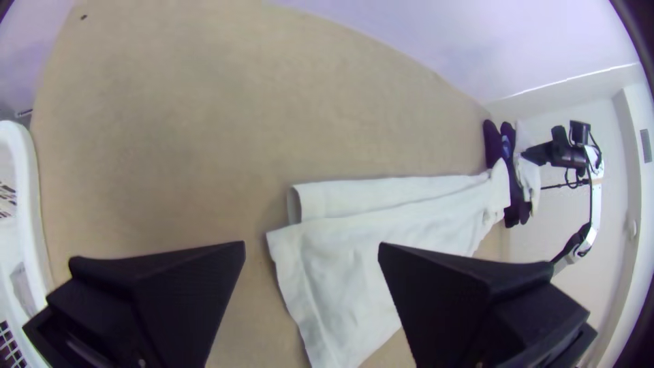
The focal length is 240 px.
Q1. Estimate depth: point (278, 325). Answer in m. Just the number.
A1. 0.160

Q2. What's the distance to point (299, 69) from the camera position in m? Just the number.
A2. 0.205

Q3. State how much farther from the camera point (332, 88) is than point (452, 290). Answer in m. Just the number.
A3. 0.170

